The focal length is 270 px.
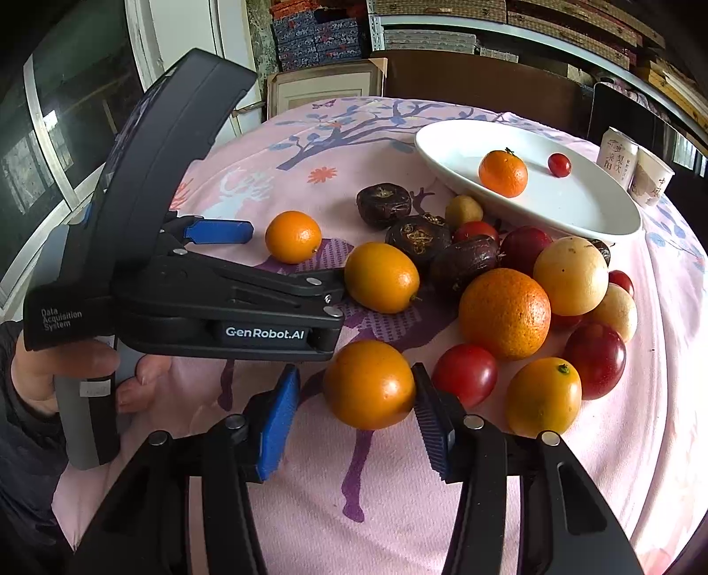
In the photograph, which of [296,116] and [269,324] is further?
[296,116]

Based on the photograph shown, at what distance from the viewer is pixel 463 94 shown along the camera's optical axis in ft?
2.601

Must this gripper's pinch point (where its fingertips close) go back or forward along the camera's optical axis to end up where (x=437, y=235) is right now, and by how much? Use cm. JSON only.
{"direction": "forward", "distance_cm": 2.7}

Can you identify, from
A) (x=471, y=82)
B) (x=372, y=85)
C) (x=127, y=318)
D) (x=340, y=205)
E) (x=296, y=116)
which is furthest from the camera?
(x=372, y=85)

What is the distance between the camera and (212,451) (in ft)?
0.186

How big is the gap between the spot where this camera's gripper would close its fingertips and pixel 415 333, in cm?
3.8

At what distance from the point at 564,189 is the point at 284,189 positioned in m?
0.306

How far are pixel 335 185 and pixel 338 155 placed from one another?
0.076 metres

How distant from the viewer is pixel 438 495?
89mm

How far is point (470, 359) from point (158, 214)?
0.128 m

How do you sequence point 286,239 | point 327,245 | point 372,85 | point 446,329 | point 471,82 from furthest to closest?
point 372,85
point 471,82
point 327,245
point 286,239
point 446,329

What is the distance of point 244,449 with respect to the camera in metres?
0.062

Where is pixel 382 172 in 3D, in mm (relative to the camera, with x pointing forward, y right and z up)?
(251, 26, 129)

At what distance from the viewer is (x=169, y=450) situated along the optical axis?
5.5 centimetres

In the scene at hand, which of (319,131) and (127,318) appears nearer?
(127,318)

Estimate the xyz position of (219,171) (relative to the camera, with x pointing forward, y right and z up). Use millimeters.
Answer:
(308, -187, 178)

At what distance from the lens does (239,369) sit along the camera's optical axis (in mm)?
138

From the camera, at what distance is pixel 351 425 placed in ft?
0.325

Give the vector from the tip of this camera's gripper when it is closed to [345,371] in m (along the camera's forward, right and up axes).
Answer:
(-0.031, -0.005, 0.011)

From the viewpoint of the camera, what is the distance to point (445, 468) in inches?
2.45

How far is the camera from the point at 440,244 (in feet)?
0.501

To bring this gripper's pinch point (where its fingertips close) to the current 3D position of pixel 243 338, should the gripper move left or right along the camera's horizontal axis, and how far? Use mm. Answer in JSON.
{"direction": "left", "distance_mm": 39}

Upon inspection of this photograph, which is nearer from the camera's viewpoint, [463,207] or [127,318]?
[127,318]

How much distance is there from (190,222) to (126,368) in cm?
10.9

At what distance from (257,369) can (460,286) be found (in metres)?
0.114

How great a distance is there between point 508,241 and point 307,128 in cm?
39.0

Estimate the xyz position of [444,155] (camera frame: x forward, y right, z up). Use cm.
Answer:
(24.9, 9.3, 15.5)
